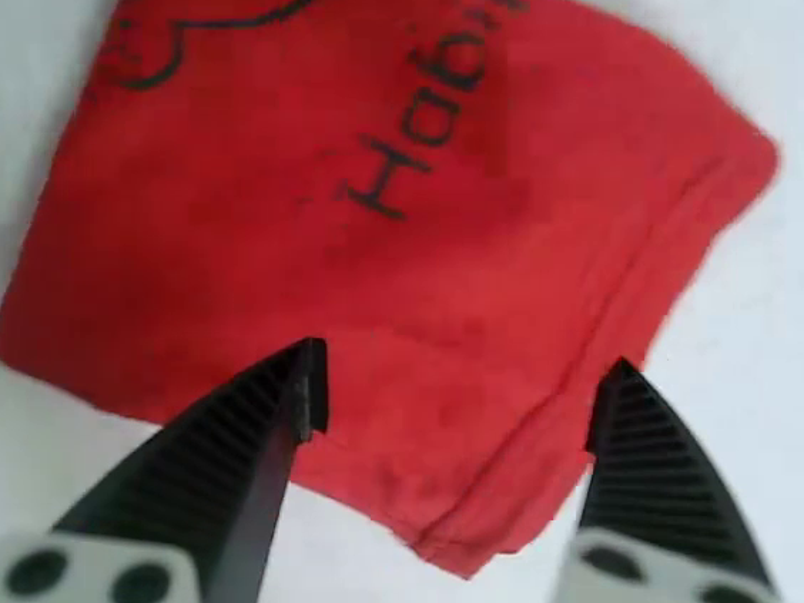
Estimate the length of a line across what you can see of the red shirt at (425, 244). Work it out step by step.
Real span ≈ 16.2 cm
Endpoints: (86, 85), (649, 349)
Span in the image = √((649 - 86)² + (349 - 85)²) = 622 px
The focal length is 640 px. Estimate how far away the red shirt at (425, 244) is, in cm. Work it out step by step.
Depth = focal length · real span / span in the image = 640 · 16.2 / 622 = 16.7 cm
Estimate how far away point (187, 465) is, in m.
0.095
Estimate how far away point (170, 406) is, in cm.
17.9
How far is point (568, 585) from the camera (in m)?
0.072
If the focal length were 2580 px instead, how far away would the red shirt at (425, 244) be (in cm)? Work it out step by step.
Depth = focal length · real span / span in the image = 2580 · 16.2 / 622 = 67.2 cm
